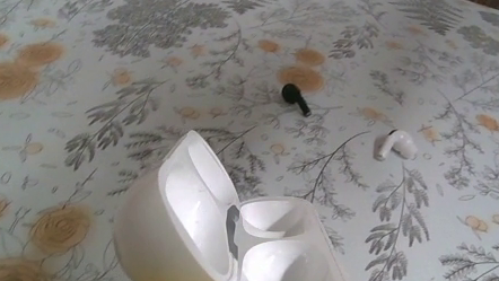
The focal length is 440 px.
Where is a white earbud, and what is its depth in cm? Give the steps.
Pixel: (399, 140)
Endpoints: (380, 145), (413, 143)
Span in pixels = sqrt((413 - 380)^2 + (145 - 143)^2) = 33 px
Actual span: about 2.4 cm
Depth = focal length * actual span / span in pixels = 440 * 2.4 / 33 = 32.0 cm
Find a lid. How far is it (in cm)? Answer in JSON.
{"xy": [173, 255], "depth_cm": 6.4}
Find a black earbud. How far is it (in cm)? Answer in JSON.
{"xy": [290, 91], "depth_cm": 33.6}
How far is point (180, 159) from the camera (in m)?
0.087
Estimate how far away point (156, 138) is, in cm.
28.3
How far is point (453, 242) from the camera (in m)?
0.260
